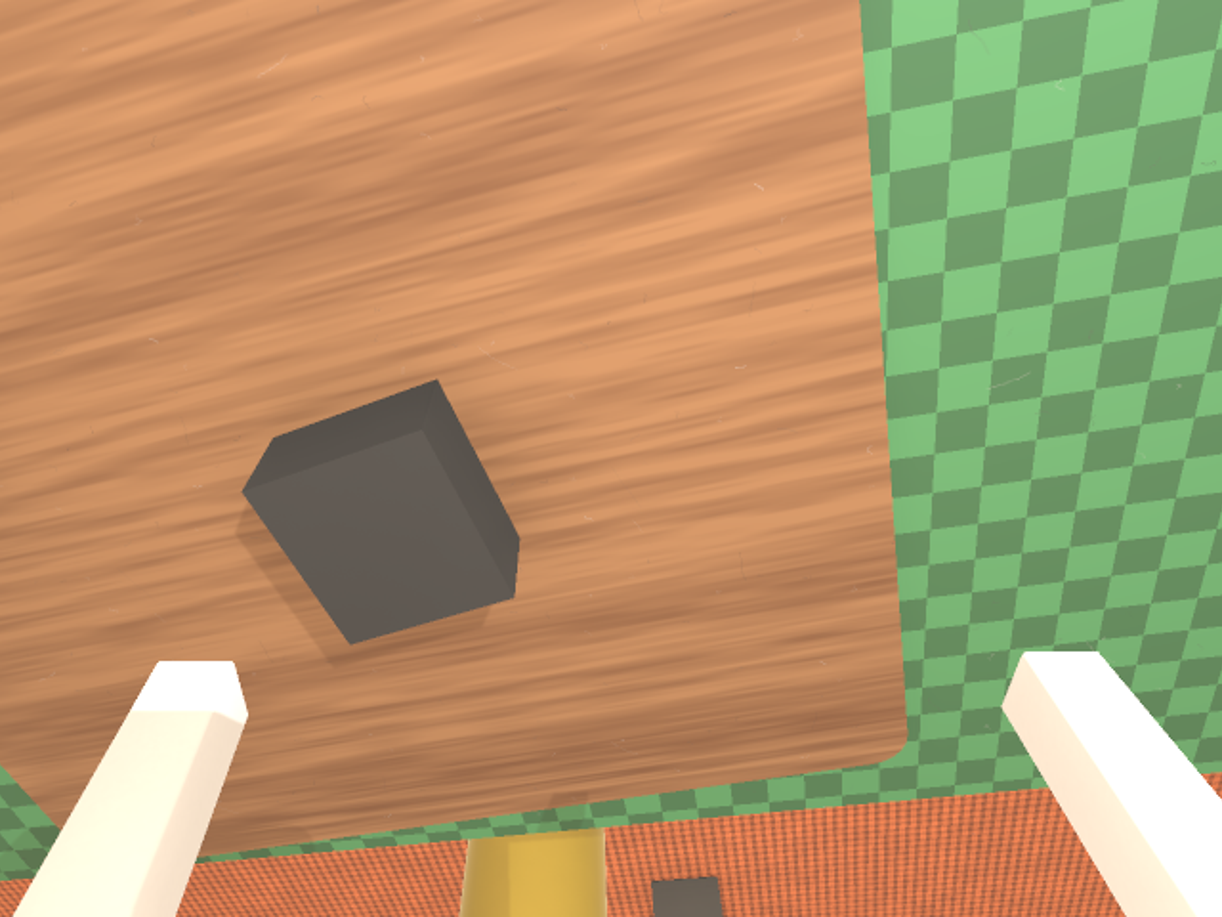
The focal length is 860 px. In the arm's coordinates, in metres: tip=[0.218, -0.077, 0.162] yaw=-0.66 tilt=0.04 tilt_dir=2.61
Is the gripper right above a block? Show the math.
Block: at (388, 514)
Spot straight below the gripper: (600, 275)
Gap right in the picture ≈ -0.055 m
Gap up in the picture ≈ -0.056 m
Picture right, in the arm's axes = (cos(yaw), sin(yaw)) = (cos(-0.66), sin(-0.66)) = (0.790, -0.613)
Picture up, in the arm's axes = (-sin(yaw), cos(yaw)) = (0.613, 0.790)
Move = gap right × picture right + gap up × picture up = -0.055 × (0.790, -0.613) + (-0.056) × (0.613, 0.790) = (-0.078, -0.011) m
Goal = tip + move = (0.218, -0.077) + (-0.078, -0.011) = (0.140, -0.088) m
Length of the move = √((-0.078)² + (-0.011)²) = 0.079 m
Lined up (within 0.02 m)? 0.079 ≥ 0.02, so no
